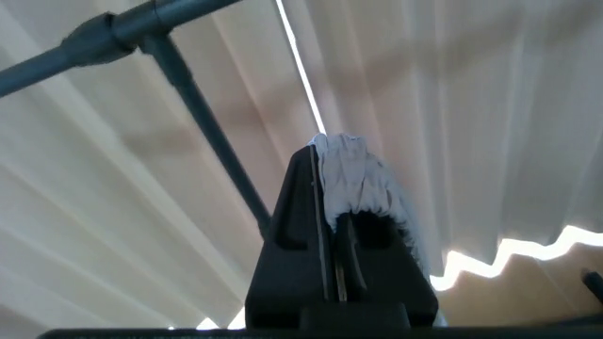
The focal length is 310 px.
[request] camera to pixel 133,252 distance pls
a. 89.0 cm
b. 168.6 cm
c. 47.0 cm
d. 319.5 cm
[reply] a
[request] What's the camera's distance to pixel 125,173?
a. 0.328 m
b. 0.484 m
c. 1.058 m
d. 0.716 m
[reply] d
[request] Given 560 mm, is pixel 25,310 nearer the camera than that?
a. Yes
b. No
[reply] b
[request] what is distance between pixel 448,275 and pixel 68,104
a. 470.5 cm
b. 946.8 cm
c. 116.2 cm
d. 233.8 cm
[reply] c
